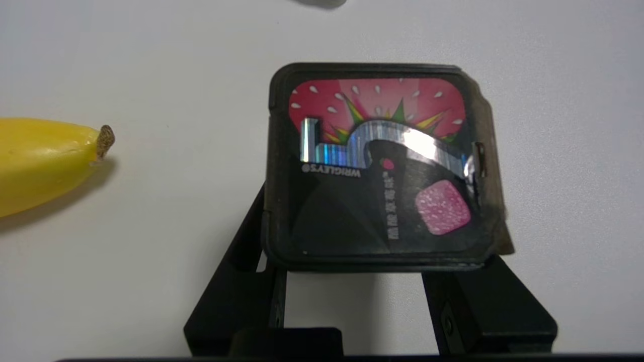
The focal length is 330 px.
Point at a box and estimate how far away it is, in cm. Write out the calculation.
Location: (378, 166)
Opposite edges: (387, 63), (387, 271)
Apparent size = 271 - 63 = 208 px
Actual size ≈ 5.3 cm
Depth = focal length * actual size / apparent size = 330 * 5.3 / 208 = 8.4 cm
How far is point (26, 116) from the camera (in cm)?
15.4
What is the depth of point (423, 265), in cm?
7.3
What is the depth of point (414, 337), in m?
0.13
